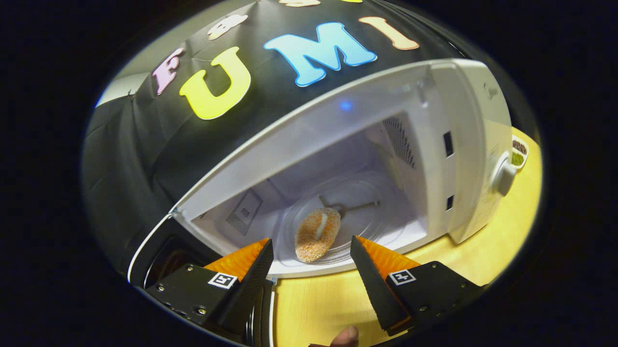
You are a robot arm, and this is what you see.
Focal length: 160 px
> I want to know how far the point at [327, 126] is from the camera.
(1) 1.3 inches
(2) 2.1 inches
(3) 3.4 inches
3
> Estimate depth: the point at [415, 249].
(1) 1.5 inches
(2) 3.1 inches
(3) 14.1 inches
(4) 6.6 inches
4
> What's the camera depth reading for the point at [352, 75]?
(1) 7.8 inches
(2) 4.1 inches
(3) 28.4 inches
(4) 14.9 inches
4
> How far from the camera would you say the point at [240, 169] is?
(1) 2.9 inches
(2) 4.1 inches
2
> Say the depth of the point at [442, 191].
(1) 2.0 inches
(2) 4.3 inches
2
> Range to the point at [206, 149]?
(1) 19.7 inches
(2) 10.9 inches
1
> What's the z-distance of the point at [429, 119] from the camera?
(1) 3.0 inches
(2) 1.5 inches
(3) 0.8 inches
1
